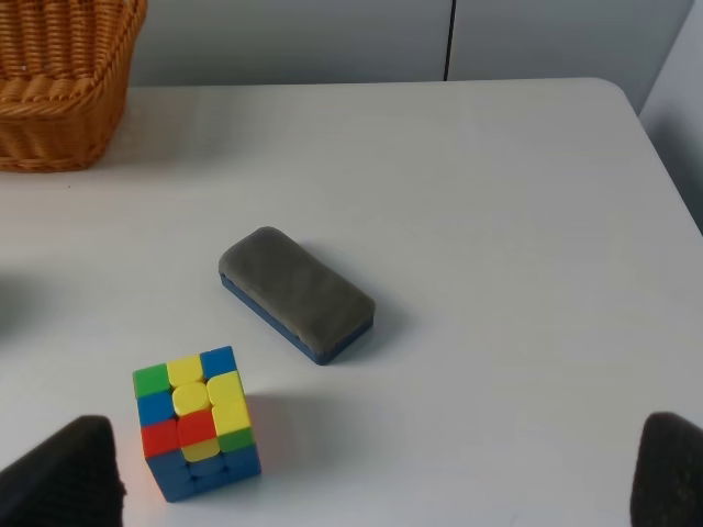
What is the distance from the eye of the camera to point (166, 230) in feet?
1.70

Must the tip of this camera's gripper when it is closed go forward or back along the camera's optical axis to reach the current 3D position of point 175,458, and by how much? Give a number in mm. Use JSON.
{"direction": "forward", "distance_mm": 208}

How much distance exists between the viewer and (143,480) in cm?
38.3

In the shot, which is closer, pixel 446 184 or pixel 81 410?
pixel 81 410

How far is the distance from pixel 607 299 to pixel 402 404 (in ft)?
0.56

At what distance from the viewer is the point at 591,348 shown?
0.44m

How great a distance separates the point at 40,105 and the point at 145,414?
0.906 feet

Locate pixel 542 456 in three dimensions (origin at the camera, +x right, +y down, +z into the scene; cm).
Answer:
(11.3, 11.1, 39.2)

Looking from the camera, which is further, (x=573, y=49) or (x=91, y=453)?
(x=573, y=49)

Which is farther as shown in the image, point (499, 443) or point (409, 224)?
point (409, 224)

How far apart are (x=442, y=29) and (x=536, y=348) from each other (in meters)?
0.40

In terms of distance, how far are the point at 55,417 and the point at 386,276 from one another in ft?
0.78

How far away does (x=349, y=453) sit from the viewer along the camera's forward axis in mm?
394

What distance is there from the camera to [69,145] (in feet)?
1.75

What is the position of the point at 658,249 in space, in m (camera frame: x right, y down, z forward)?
(0.232, -0.014, 0.501)

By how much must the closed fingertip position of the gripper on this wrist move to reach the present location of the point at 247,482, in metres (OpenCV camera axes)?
(-0.062, 0.092, 0.259)

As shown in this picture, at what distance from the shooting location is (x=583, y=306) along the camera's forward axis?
46.6 centimetres

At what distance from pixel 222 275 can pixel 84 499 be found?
366 millimetres

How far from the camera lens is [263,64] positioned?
724 millimetres

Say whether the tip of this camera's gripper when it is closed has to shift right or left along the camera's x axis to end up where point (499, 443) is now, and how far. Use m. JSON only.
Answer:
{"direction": "right", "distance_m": 0.085}

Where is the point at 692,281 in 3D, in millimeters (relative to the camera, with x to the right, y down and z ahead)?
(247, 10, 480)

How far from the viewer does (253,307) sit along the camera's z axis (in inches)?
18.10

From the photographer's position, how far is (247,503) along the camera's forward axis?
0.37 metres

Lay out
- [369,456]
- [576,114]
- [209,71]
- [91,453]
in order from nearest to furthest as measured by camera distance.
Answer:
[91,453]
[369,456]
[576,114]
[209,71]

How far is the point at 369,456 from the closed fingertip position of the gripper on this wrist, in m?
0.28

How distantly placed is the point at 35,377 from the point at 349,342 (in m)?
0.20

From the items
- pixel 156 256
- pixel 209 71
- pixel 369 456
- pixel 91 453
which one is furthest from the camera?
pixel 209 71
